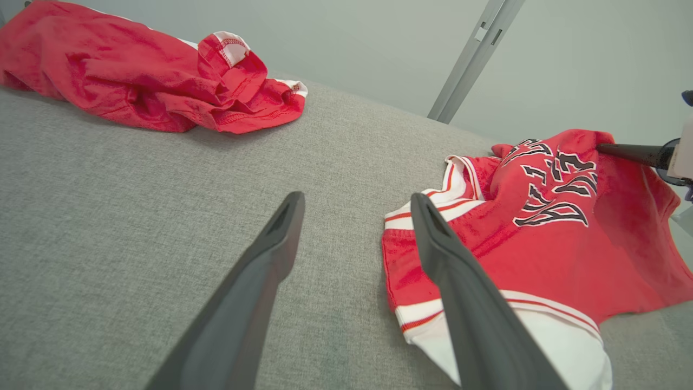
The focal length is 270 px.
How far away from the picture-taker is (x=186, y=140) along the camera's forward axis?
21.3cm

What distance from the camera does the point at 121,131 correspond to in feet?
0.659

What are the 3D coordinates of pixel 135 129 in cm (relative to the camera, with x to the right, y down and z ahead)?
(-17.1, -4.4, 20.7)

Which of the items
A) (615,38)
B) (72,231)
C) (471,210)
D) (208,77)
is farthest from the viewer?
(615,38)

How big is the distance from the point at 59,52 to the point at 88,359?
22.9cm

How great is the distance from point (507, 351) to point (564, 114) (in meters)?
0.878

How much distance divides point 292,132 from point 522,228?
22.5cm

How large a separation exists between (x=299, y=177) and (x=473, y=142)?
29.6cm

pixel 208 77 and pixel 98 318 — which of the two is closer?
pixel 98 318

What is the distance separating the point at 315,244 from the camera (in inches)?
7.07

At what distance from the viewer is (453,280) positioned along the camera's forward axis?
0.233 feet

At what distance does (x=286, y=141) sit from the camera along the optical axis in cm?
24.9

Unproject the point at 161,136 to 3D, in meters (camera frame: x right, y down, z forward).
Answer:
(-0.150, -0.039, 0.208)

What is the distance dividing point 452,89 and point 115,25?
0.665 metres

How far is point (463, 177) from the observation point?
28.5cm

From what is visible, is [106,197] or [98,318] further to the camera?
[106,197]

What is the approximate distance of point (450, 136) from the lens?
1.269ft

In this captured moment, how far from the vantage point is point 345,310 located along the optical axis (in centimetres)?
15.5

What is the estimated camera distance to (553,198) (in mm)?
250

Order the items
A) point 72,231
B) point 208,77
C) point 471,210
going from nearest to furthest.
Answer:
point 72,231 < point 471,210 < point 208,77

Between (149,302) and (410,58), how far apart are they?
66.9 cm

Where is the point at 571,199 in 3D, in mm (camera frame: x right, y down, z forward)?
(213, 14, 246)

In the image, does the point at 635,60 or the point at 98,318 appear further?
the point at 635,60
